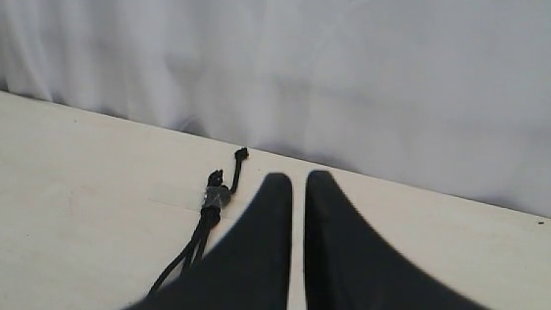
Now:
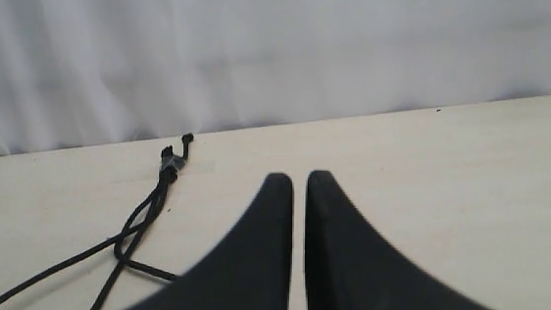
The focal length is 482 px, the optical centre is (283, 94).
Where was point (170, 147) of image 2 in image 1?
[220, 172]
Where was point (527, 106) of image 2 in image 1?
out of view
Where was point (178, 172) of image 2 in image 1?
[222, 211]
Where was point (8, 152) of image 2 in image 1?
[49, 99]
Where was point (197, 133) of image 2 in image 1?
[252, 148]
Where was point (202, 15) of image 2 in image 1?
[297, 30]
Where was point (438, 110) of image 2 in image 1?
[541, 222]
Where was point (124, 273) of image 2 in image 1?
out of view
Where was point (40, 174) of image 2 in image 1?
[76, 148]
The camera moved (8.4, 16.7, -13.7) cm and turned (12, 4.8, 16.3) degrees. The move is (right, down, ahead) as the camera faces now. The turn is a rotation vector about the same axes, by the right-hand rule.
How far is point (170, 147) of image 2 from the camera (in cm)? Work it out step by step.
Same point in image 1: (220, 172)
Lens distortion: small
With the camera's turn undone = (220, 172) rotated by (-12, -4.8, -16.3) degrees = (215, 303)
Shift in y = 303 − 147 = 156 px
Pixels from centre = 303 − 94 = 209 px
Depth = (focal length × move down − pixels from centre × move ahead) / shift = (482 × 16.7 − 209 × (-13.7)) / 156 = (8049.4 − (-2863.3)) / 156 = 10912.7 / 156 = 70.0 cm
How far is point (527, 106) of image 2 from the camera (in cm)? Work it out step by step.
Same point in image 1: out of view, so can't triangulate
Depth by eye ≈ 69.5 cm
